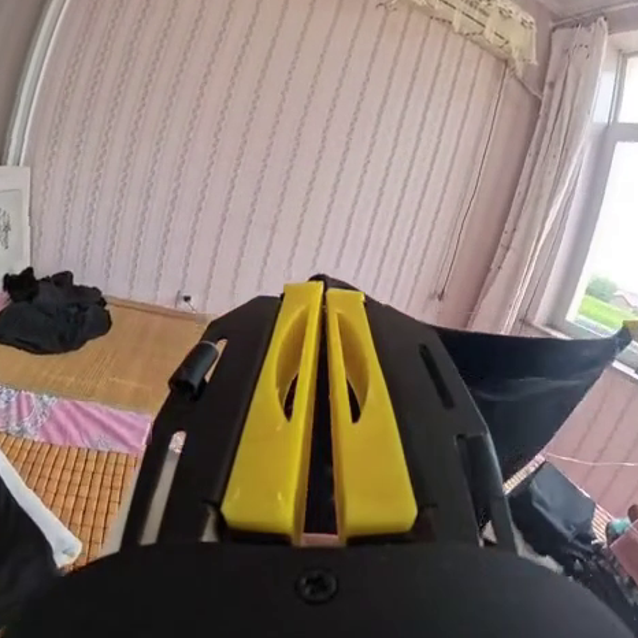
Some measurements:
**Question:** Estimate how far pixel (x=545, y=84) lies from pixel (x=601, y=300) in the physical scene. I need it in m. Leave out the unit.
**Answer:** 1.33

**Question:** Say how much deeper pixel (x=601, y=300) sits than pixel (x=589, y=545). I need it in m. Leave out the unit.
**Answer:** 1.05

**Question:** How far away does pixel (x=494, y=128) sit from the point where this was shot? I need it in m. Leave out the unit.
**Answer:** 1.88

**Question:** What's the depth to pixel (x=122, y=377)? I need it in m. Leave out the unit.
**Answer:** 1.12

**Question:** In this photo, does pixel (x=579, y=10) lie less than 3.1 meters from the point the shot was taken from? Reply YES or NO.
**Answer:** YES

**Question:** What depth would a depth sensor at the camera report for pixel (x=545, y=84)? I need it in m. Leave out the unit.
**Answer:** 1.79

**Question:** Find the distance between pixel (x=609, y=151) and the camera. I need it in m. Leave out the unit.
**Answer:** 1.66

